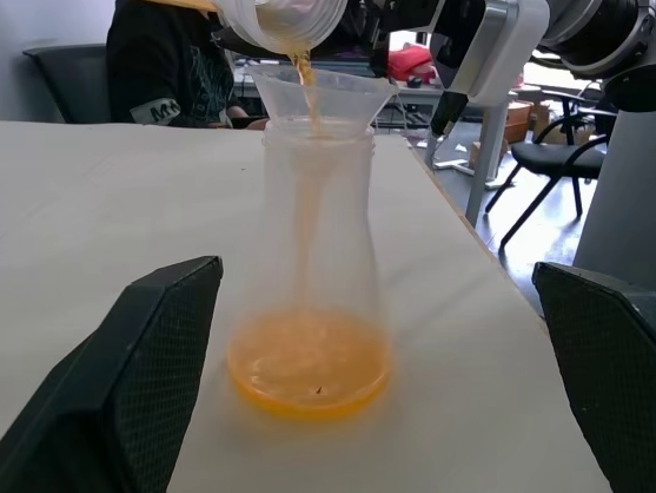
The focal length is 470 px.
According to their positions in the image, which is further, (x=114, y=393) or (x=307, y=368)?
(x=307, y=368)

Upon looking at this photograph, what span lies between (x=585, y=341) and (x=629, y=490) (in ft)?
0.077

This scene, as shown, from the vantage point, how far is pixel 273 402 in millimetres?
214

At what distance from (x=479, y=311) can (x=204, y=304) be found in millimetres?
245

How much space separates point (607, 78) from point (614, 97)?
0.017 m

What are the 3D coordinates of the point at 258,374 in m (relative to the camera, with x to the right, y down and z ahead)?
(-0.034, 0.063, 0.229)

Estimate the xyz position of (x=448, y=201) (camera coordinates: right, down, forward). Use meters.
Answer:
(0.125, -0.047, 0.480)

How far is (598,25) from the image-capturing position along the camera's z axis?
282mm

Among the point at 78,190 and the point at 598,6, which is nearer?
the point at 598,6

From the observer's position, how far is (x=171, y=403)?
0.074m

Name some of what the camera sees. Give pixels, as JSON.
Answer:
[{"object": "clear bottle", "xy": [310, 232]}, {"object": "small clear funnel", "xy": [323, 93]}]

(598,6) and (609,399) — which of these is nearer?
(609,399)

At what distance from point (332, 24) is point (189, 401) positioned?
0.495ft

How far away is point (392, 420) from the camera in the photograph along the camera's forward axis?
0.213 meters

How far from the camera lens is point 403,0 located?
0.189 m

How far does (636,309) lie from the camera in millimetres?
68

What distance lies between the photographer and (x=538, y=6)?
188mm

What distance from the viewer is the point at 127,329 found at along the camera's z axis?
6.6 cm
